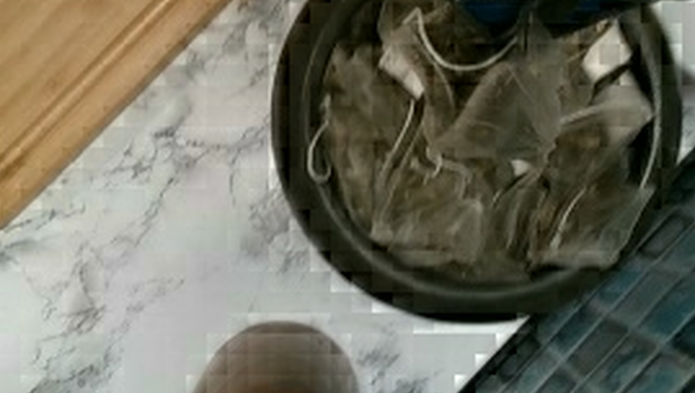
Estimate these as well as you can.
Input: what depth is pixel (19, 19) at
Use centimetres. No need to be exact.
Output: 41 cm.
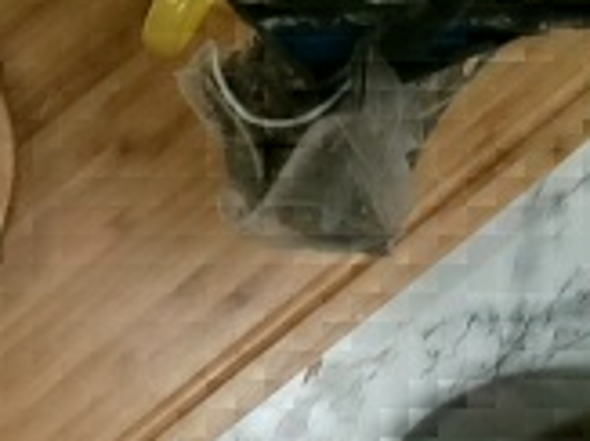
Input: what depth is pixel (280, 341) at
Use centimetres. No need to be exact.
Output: 43 cm.
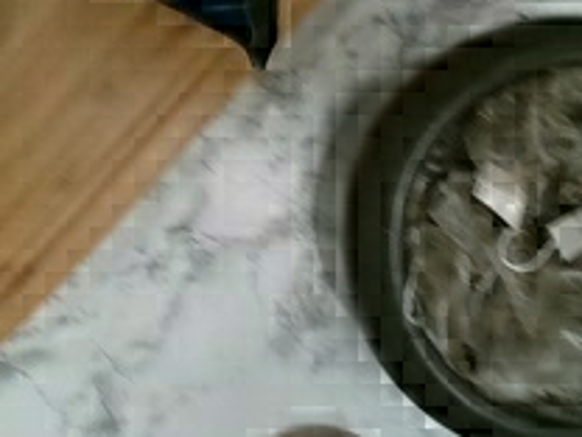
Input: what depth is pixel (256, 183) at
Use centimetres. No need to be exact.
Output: 43 cm.
